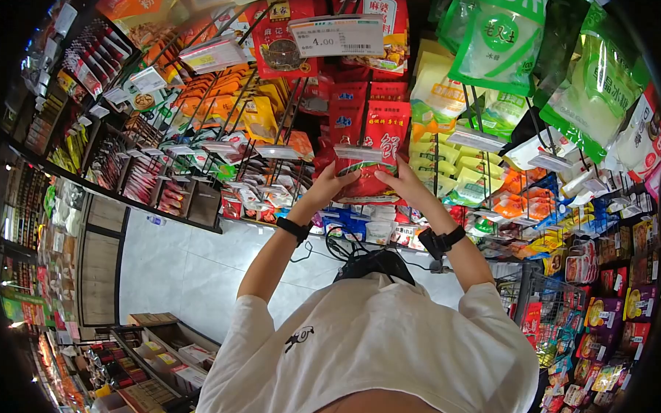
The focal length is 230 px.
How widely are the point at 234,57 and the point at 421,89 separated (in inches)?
13.89

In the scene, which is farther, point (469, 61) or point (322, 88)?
point (322, 88)

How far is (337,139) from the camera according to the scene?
43.9 centimetres

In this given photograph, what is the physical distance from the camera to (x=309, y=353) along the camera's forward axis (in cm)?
22.4

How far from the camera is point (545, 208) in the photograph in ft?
1.719

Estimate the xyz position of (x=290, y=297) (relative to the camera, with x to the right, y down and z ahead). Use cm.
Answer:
(-26.6, 60.0, 139.2)

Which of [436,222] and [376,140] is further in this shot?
[376,140]

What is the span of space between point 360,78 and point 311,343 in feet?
1.820

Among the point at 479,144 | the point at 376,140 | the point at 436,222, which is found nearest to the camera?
the point at 479,144

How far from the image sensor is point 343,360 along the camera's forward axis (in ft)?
0.664

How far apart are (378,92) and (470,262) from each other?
0.409 metres

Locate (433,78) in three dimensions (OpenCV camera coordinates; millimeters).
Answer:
(197, -247, 350)

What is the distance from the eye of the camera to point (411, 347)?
19.7cm

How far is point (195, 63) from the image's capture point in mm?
194

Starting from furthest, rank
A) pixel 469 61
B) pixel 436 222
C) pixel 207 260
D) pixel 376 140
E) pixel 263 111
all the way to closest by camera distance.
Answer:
1. pixel 207 260
2. pixel 263 111
3. pixel 376 140
4. pixel 436 222
5. pixel 469 61

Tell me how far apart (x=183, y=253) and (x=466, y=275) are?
1978mm

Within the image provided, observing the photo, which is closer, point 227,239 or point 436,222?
point 436,222

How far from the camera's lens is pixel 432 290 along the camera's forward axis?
4.306 feet

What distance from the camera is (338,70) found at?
0.504 metres

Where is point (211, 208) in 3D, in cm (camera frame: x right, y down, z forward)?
(-91.3, 1.1, 156.6)

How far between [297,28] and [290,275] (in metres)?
1.441

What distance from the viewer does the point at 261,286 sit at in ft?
1.218

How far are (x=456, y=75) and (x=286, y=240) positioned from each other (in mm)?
385
